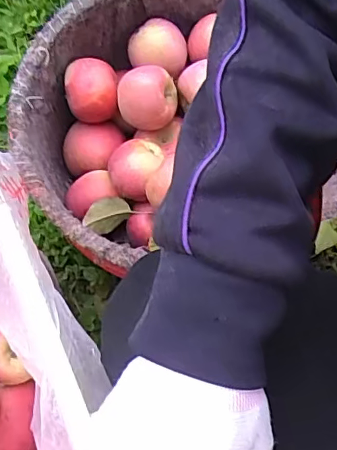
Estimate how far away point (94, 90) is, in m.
0.601
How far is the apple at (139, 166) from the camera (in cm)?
60.7
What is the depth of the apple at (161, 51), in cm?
64.7
